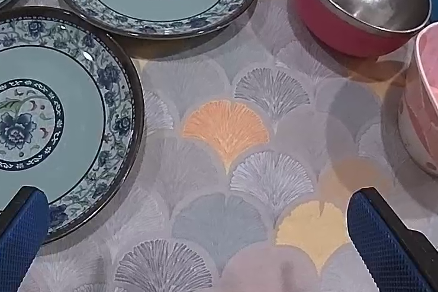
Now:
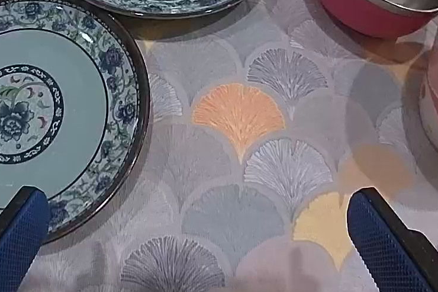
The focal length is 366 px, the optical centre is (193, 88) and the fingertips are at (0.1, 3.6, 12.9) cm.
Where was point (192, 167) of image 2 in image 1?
[182, 177]
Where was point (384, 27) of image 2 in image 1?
[364, 47]
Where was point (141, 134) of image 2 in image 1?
[136, 146]
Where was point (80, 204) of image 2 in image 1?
[78, 208]
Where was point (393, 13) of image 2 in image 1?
[372, 34]
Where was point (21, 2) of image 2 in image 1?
[24, 20]
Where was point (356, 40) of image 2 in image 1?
[338, 60]
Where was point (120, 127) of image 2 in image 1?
[116, 138]
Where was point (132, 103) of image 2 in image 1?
[128, 116]
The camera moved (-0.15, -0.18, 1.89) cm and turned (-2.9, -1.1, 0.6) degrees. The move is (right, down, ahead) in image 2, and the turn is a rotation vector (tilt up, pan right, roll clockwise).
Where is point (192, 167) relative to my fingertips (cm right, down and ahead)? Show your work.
Match in image 1: (182, 177)
Lens distortion: small
With the camera's turn undone = (182, 177) rotated by (2.9, 1.1, -0.6) degrees = (190, 158)
Shift in y = 158 − 167 = -9 px, too small to triangulate
Depth by eye ≈ 20.8 cm
Right of the camera = (x − centre x) × depth ÷ focal length = (192 − 193) × 20.8 ÷ 366 = -0.1 cm
Down from the camera = (y − centre y) × depth ÷ focal length = (167 − 88) × 20.8 ÷ 366 = 4.5 cm
Offset = (right, down, depth) − fingertips = (-0.1, 4.5, 20.8) − (0.1, 3.6, 12.9) = (-0.2, 0.9, 7.9) cm
Is that point where the fingertips would close? no
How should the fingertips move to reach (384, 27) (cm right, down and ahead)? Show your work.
Match in image 1: (364, 47)
Lens distortion: too large to triangulate
Depth by eye ≈ 22.4 cm
Right of the camera ≈ 13.1 cm
Down from the camera ≈ -4.2 cm
Offset = (right, down, depth) − fingertips = (13.1, -4.2, 22.4) − (0.1, 3.6, 12.9) = (13.0, -7.8, 9.5) cm
Is that point where the fingertips would close? no
